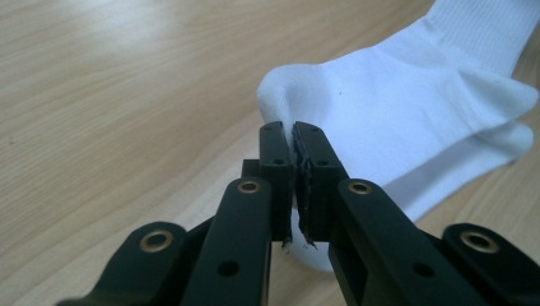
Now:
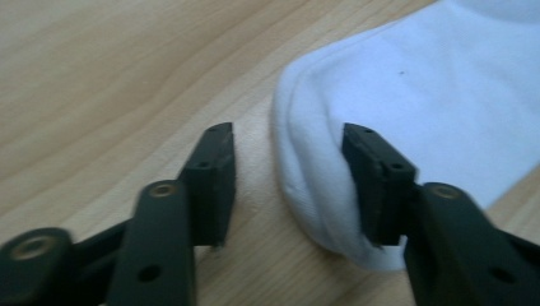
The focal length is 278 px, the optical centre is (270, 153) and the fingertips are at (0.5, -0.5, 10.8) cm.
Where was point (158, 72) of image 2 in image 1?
[192, 149]
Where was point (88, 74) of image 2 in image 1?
[145, 152]
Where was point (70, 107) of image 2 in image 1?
[133, 175]
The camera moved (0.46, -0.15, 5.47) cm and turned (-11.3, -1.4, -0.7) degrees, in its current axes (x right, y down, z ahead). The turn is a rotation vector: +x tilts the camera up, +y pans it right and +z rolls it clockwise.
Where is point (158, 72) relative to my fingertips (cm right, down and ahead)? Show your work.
In image 1: (192, 149)
Lens distortion: small
Corrected for the turn = (192, 149) rotated by (11.3, 1.4, 0.7) degrees = (198, 93)
Disparity in x = 198 - 158 = 40 px
Pixels from centre = 198 - 270 = -72 px
Depth = (focal length · move right - pixels from centre · move ahead) / disparity = (278 · 0.46 - (-72) · 5.47) / 40 = (127.88 - (-393.84)) / 40 = 521.72 / 40 = 13.0 cm
Right of the camera = (x - centre x) · depth / focal length = (158 - 270) · 13.0 / 278 = -5.2 cm
Down from the camera = (y - centre y) · depth / focal length = (72 - 153) · 13.0 / 278 = -3.8 cm
Offset = (right, down, depth) - fingertips = (-5.2, -3.8, 13.0) - (0.5, -0.5, 10.8) = (-5.7, -3.3, 2.2) cm
Would the fingertips close on that exact spot? no
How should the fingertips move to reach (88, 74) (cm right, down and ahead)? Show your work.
In image 1: (145, 152)
Lens distortion: small
Corrected for the turn = (145, 152) rotated by (11.3, 1.4, 0.7) degrees = (151, 95)
Disparity in x = 151 - 88 = 63 px
Pixels from centre = 151 - 270 = -119 px
Depth = (focal length · move right - pixels from centre · move ahead) / disparity = (278 · 0.46 - (-119) · 5.47) / 63 = (127.88 - (-650.93)) / 63 = 778.81 / 63 = 12.4 cm
Right of the camera = (x - centre x) · depth / focal length = (88 - 270) · 12.4 / 278 = -8.1 cm
Down from the camera = (y - centre y) · depth / focal length = (74 - 153) · 12.4 / 278 = -3.5 cm
Offset = (right, down, depth) - fingertips = (-8.1, -3.5, 12.4) - (0.5, -0.5, 10.8) = (-8.6, -3.0, 1.6) cm
Would the fingertips close on that exact spot? no
